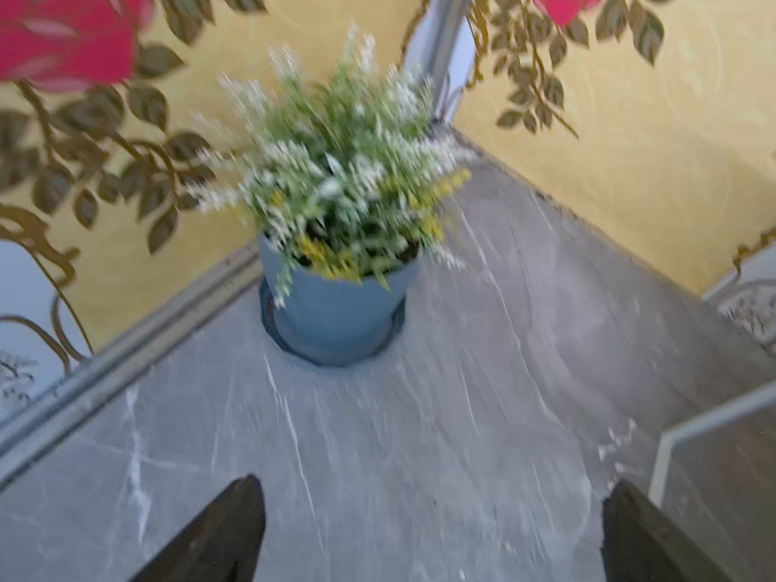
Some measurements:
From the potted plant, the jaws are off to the right as seen in the photo.
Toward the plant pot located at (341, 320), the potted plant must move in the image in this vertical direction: down.
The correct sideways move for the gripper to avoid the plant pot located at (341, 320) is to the right.
